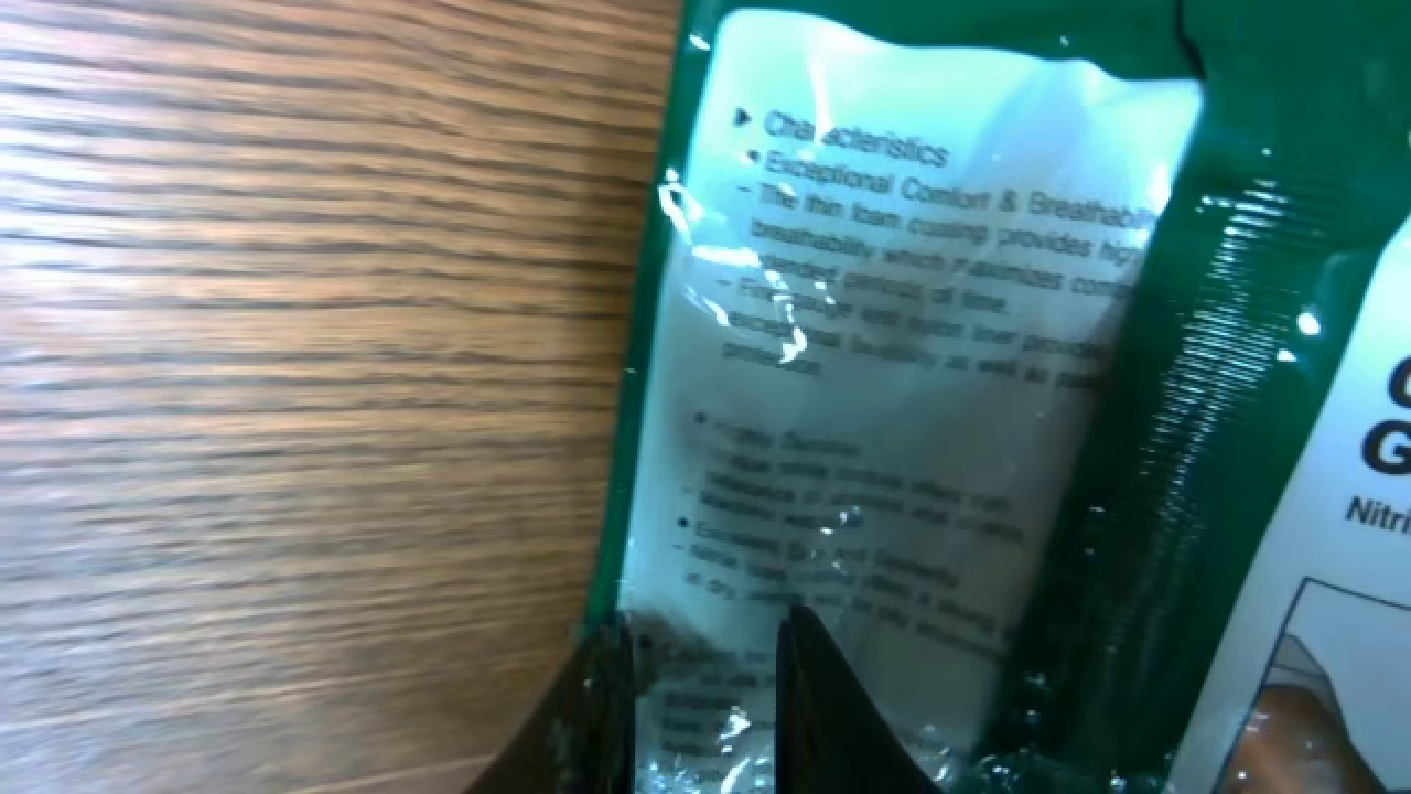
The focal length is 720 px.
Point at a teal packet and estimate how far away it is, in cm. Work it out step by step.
Position in the image: (982, 184)
Endpoints: (622, 395), (1321, 395)
Apparent size = 1321 - 622 = 699 px
Physical size: about 9.6 cm
Depth = focal length * physical size / apparent size = 720 * 9.6 / 699 = 9.9 cm
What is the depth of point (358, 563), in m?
0.088
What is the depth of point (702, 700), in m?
0.101
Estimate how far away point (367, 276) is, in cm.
8.2
